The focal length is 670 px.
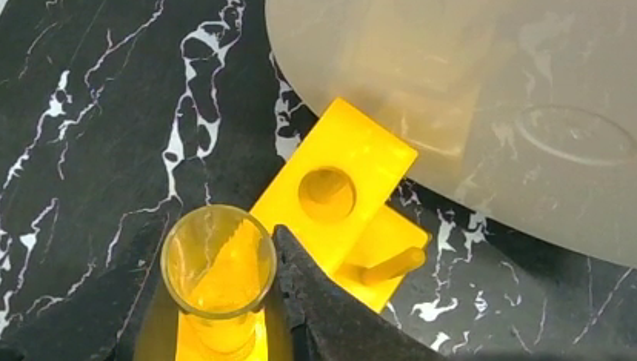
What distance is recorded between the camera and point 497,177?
0.937 feet

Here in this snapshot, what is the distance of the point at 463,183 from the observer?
310mm

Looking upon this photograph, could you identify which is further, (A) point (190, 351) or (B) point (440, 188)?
(B) point (440, 188)

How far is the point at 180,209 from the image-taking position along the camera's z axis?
331 millimetres

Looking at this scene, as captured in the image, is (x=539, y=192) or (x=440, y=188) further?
(x=440, y=188)

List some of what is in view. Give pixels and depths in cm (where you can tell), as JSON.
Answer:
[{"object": "clear glass test tube", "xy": [219, 268]}, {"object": "rack", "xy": [340, 186], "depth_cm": 25.9}]

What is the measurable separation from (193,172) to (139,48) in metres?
0.07

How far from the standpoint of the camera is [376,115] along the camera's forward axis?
0.28m

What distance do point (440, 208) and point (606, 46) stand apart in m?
0.18

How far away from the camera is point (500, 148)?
10.21 inches

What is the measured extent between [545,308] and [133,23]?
26.0 centimetres

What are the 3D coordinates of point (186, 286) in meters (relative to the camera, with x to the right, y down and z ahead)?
(-0.027, 0.022, 0.135)

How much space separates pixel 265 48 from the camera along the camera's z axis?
36.0 centimetres

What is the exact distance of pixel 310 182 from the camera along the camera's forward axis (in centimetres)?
25.7

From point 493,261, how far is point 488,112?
0.14m

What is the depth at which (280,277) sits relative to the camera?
11.4 centimetres

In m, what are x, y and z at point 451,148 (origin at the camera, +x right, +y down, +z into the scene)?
(0.053, -0.013, 0.279)

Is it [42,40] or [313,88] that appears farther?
[42,40]
